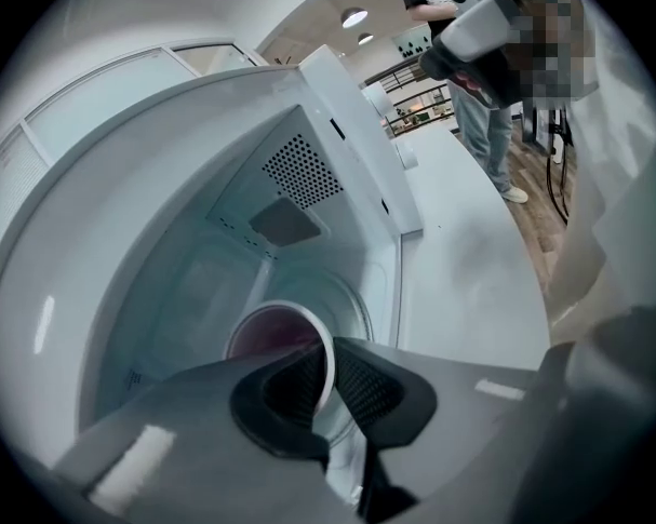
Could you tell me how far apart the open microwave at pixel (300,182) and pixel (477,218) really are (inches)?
9.6 inches
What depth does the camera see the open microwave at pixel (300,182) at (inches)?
5.9 inches
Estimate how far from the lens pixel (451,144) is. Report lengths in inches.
11.0 inches
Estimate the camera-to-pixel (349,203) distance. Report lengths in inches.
6.2 inches
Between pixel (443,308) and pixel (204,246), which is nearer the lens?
Pixel (443,308)
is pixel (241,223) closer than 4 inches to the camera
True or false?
False
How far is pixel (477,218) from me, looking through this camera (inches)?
7.1 inches
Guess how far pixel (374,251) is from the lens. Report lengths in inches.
8.2 inches
